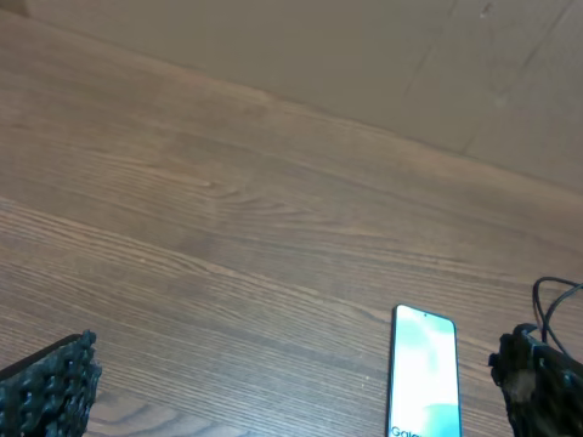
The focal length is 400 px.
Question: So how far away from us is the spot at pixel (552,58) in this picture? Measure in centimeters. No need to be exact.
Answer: Around 59 cm

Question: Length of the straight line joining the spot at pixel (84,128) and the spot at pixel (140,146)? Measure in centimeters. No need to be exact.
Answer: Around 8 cm

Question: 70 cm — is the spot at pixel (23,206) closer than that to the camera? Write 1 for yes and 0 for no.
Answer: 1

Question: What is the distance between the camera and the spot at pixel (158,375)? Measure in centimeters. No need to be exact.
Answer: Around 36 cm

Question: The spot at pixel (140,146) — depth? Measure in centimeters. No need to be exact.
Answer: Around 54 cm

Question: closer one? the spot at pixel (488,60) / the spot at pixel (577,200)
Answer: The spot at pixel (488,60)

